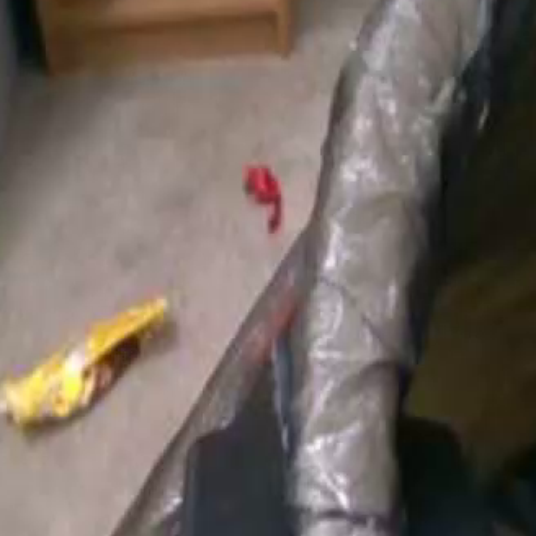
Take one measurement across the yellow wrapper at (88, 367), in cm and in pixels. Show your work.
Real size ~ 18.3 cm
Opposite edges: (8, 419), (166, 317)
Size in the image = sqrt((166 - 8)**2 + (419 - 317)**2) = 188 px
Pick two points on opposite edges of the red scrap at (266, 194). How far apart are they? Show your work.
Real size ~ 7.6 cm
Opposite edges: (249, 165), (282, 220)
Size in the image = sqrt((282 - 249)**2 + (220 - 165)**2) = 64 px
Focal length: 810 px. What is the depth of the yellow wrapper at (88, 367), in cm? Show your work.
Distance = focal length * real size / size in the image = 810 * 18.3 / 188 = 78.8 cm
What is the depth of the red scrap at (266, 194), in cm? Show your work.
Distance = focal length * real size / size in the image = 810 * 7.6 / 64 = 96.2 cm
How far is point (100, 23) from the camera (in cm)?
126.0
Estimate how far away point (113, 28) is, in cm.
126.1
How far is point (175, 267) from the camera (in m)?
0.937
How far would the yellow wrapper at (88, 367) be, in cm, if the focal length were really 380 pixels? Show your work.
Distance = focal length * real size / size in the image = 380 * 18.3 / 188 = 37.0 cm
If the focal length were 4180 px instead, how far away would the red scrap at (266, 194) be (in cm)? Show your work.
Distance = focal length * real size / size in the image = 4180 * 7.6 / 64 = 496.4 cm
